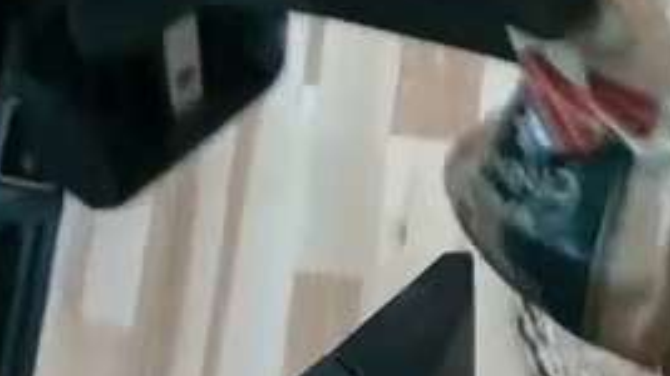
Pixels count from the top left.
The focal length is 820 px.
What's the depth to the spot at <563, 181> (cm)? Answer in JSON.
=> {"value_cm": 10.2}
What's the depth to the spot at <287, 124> (cm)? Answer in JSON.
=> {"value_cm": 45.0}
What's the depth to the spot at <116, 119> (cm)? Answer in JSON.
=> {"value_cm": 17.9}
What's the depth to the spot at <523, 276> (cm)? Answer in JSON.
=> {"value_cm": 10.6}
